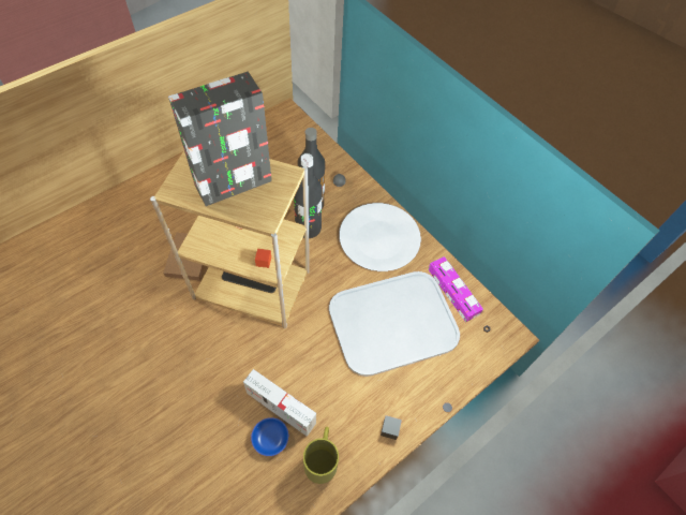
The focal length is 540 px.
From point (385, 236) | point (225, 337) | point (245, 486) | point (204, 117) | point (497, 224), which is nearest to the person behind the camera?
point (204, 117)

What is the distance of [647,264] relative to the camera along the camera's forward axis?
7.885 feet

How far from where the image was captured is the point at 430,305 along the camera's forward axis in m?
1.48

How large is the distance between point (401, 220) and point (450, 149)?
300mm

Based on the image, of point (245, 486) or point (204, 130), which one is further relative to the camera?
point (245, 486)

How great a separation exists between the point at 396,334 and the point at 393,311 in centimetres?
6.5

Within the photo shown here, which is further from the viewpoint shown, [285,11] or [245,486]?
[285,11]

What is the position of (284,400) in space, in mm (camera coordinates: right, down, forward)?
(-133, 326, 1236)

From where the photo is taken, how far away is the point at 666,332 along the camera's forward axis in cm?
223.4

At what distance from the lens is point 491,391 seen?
2.07m

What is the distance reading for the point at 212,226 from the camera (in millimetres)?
1313

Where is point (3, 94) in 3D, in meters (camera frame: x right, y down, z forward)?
(-0.774, -0.370, 1.239)

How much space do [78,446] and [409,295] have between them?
0.89 metres

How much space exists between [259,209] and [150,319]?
0.54 metres

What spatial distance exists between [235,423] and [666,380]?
5.691 ft

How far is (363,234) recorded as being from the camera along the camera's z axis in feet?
5.20

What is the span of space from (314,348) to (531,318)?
0.83 m

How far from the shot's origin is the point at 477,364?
1.40 m

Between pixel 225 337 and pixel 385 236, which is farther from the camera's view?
pixel 385 236

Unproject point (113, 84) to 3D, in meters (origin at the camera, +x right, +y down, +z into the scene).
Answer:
(-0.592, -0.446, 1.399)

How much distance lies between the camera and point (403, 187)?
6.738 ft

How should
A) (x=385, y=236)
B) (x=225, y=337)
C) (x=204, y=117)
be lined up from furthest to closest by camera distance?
1. (x=385, y=236)
2. (x=225, y=337)
3. (x=204, y=117)

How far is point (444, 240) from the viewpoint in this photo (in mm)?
2022
